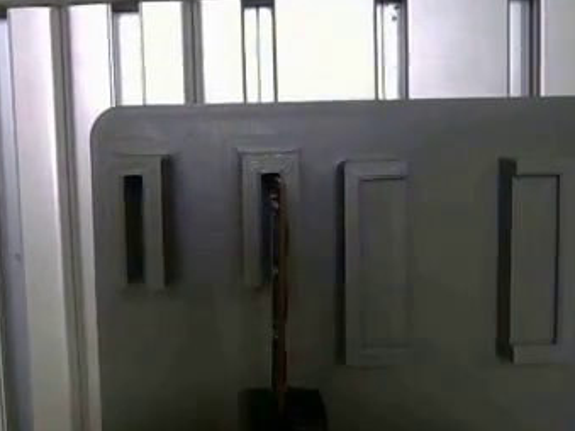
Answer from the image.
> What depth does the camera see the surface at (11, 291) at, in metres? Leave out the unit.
0.203
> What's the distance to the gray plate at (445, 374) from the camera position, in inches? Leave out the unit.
8.0
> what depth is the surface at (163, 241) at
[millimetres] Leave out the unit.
179
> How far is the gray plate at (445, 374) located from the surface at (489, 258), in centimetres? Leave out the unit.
3.7
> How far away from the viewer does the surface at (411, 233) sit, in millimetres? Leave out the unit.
198
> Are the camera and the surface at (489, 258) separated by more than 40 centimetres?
No
